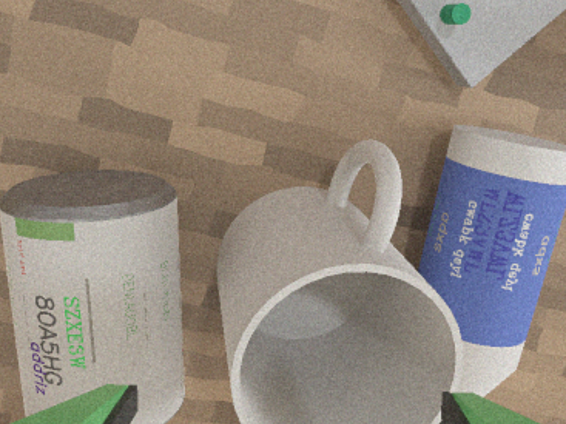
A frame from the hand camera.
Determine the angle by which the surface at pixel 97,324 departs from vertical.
83 degrees
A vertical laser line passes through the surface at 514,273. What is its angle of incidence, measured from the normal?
1 degree
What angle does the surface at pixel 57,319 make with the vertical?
72 degrees
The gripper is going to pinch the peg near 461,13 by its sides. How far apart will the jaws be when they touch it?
0.01 metres
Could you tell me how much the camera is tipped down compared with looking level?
72 degrees
